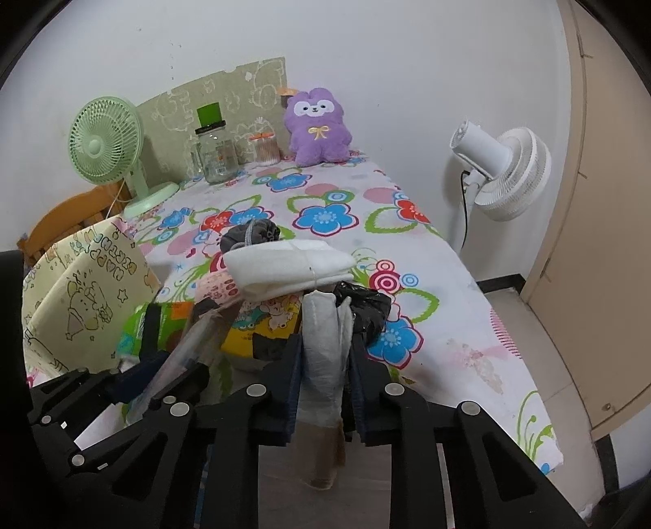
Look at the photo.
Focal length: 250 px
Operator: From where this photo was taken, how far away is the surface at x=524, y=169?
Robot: Approximately 39.2 cm.
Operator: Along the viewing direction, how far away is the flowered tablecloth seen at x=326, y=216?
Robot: Approximately 31.2 cm.
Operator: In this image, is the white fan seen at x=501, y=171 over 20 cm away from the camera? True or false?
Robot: True.
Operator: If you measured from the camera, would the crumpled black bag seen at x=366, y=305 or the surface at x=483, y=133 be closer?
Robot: The crumpled black bag seen at x=366, y=305.
